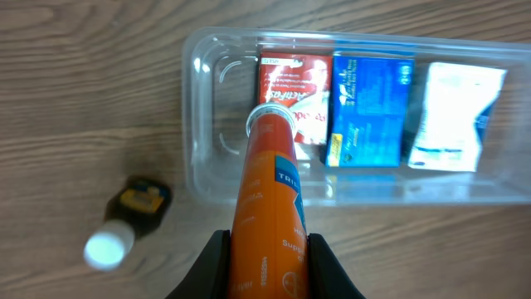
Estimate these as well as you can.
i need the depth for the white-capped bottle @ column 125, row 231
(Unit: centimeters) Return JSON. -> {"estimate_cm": 21.7}
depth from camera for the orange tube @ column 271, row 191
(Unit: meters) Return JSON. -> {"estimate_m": 0.097}
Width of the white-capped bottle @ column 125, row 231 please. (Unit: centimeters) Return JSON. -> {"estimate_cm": 4.2}
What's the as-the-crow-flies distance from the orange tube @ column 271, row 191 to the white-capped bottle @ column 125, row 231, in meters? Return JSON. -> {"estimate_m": 0.174}
